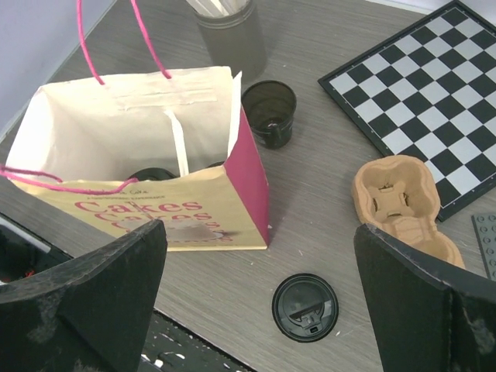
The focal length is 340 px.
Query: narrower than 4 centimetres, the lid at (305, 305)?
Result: No.
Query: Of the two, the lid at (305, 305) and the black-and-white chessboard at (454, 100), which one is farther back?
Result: The black-and-white chessboard.
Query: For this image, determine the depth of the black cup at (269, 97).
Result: 545 millimetres.
